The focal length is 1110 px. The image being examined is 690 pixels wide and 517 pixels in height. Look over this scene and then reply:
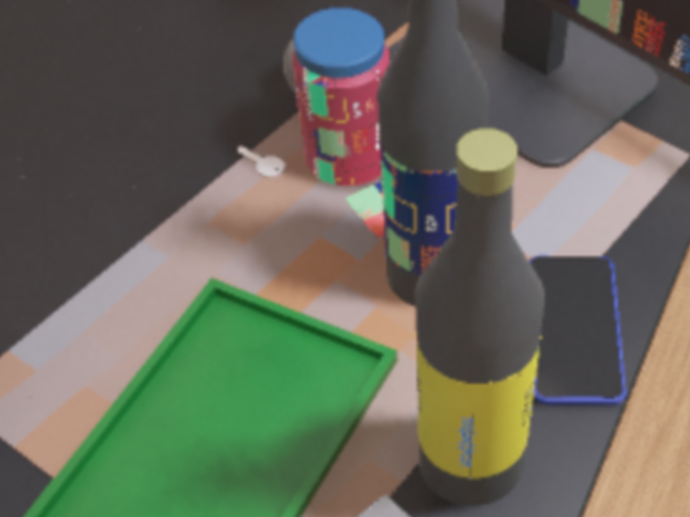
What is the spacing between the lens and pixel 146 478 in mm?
793

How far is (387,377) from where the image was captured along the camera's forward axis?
84.0 cm

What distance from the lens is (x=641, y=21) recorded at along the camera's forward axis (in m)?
0.902

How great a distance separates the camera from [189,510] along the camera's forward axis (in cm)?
77.3

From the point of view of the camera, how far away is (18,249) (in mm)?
951

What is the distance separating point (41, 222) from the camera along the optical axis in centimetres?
97.1

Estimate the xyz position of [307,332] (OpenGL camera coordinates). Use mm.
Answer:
(-29, -58, -870)

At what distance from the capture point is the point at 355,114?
91.0 cm

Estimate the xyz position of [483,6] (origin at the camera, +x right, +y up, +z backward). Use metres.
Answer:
(0.136, 0.244, -1.113)

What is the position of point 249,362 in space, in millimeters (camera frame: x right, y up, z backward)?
(-72, -80, -854)

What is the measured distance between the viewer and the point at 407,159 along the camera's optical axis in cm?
76.6

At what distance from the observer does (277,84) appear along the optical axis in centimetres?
107.1
